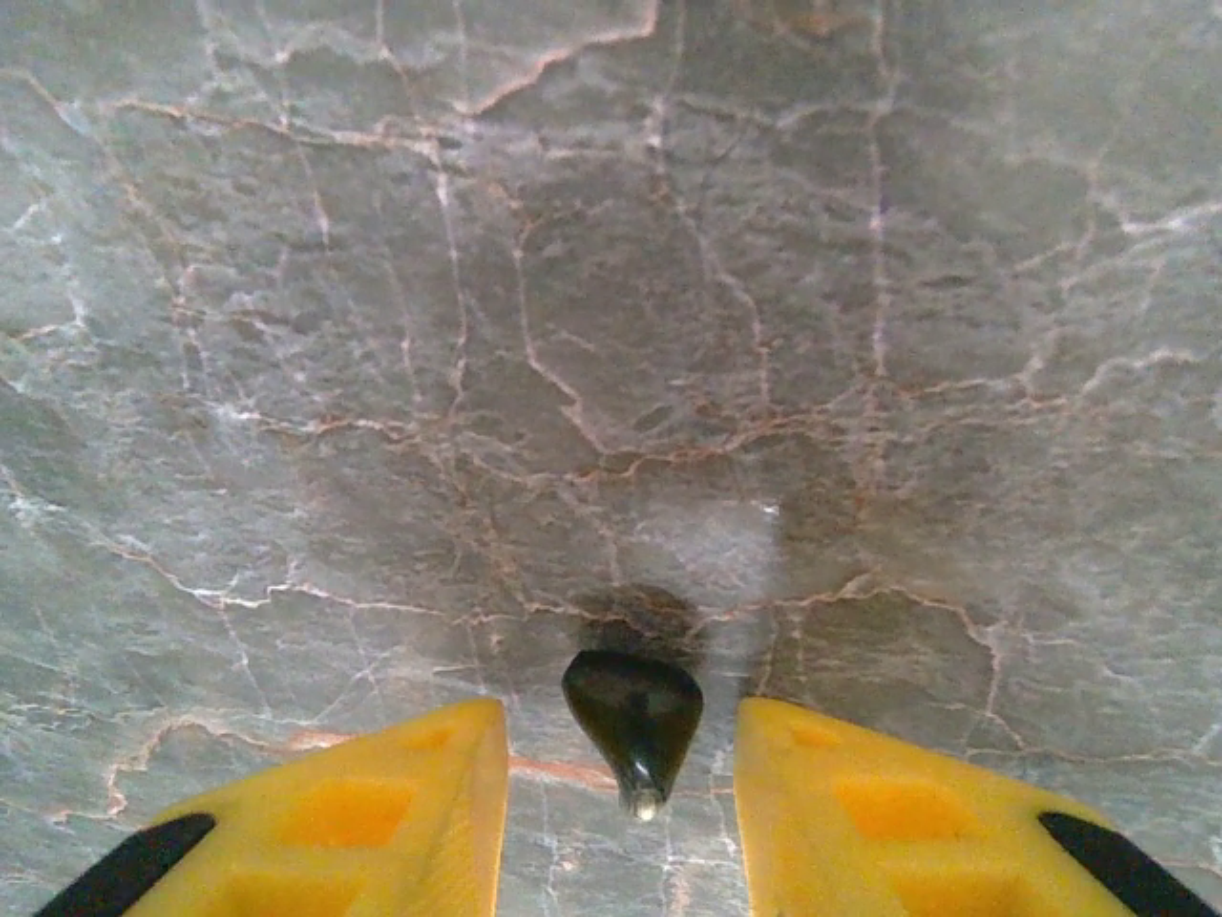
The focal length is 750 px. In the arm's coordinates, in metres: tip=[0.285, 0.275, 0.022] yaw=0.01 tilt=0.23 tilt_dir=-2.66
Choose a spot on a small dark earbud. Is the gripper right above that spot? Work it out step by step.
Small dark earbud: at (634, 723)
Going straight down, the gripper lands at: (621, 733)
Gap right in the picture ~ 0.002 m
Gap up in the picture ~ 0.008 m
Picture right, in the arm's axes = (cos(yaw), sin(yaw)) = (cos(0.01), sin(0.01)) = (1.000, 0.010)
Picture up, in the arm's axes = (-sin(yaw), cos(yaw)) = (-0.010, 1.000)
Move = gap right * picture right + gap up * picture up = 0.002 * (1.000, 0.010) + 0.008 * (-0.010, 1.000) = (0.002, 0.008) m
New position = tip + move = (0.285, 0.275) + (0.002, 0.008) = (0.287, 0.283) m
Distance to move = sqrt(0.002**2 + 0.008**2) = 0.008 m
Lined up (within 0.02 m)? 0.008 < 0.02, so yes
